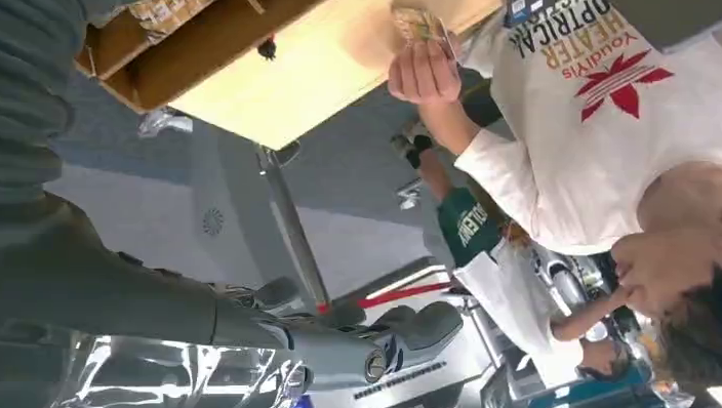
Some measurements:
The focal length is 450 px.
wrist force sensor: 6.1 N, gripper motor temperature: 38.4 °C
What's the depth to the surface at (678, 118)? A rough figure will do. Spell it out.

sixty-eight centimetres

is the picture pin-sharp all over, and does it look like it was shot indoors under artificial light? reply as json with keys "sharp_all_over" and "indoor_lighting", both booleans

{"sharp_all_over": false, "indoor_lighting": true}

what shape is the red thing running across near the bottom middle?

long and thin, like a bar

depth of the surface at (709, 109) relative to the box at (189, 51), how much more
A rough figure will do. Spell it out.

forty centimetres

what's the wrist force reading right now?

6.1 N

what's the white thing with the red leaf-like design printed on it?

it's a white top that a person is wearing.

